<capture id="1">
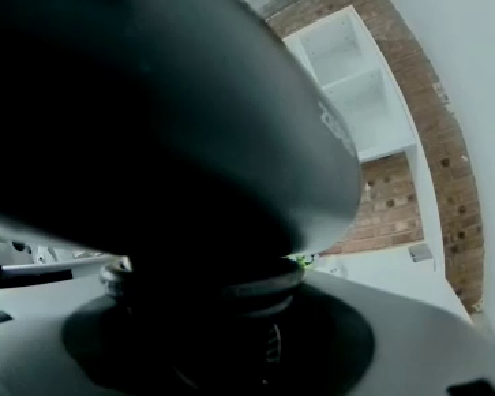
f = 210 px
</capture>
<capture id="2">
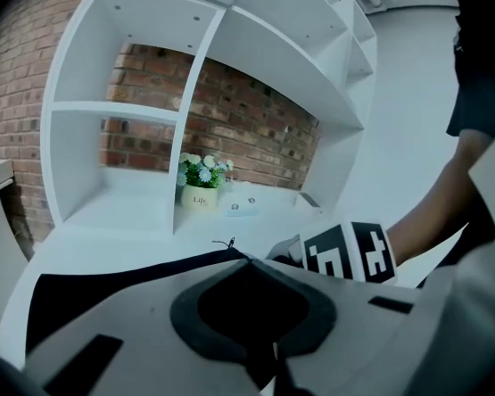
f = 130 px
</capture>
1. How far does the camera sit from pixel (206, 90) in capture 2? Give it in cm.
41.6 cm
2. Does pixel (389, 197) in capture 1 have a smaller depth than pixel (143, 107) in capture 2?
no
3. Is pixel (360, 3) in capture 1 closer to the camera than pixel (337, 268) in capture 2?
no
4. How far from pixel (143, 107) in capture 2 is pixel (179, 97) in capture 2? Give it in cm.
32.1 cm
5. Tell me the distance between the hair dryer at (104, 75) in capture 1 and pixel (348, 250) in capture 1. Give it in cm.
121.9 cm
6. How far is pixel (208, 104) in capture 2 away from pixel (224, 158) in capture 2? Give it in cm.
23.2 cm
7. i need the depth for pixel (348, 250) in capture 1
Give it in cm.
106.6 cm
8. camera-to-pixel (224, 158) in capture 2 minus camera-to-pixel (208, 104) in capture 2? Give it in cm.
12.9 cm
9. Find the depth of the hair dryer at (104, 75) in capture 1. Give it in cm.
3.2 cm
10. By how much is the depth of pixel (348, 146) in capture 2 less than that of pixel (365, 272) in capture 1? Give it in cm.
34.9 cm
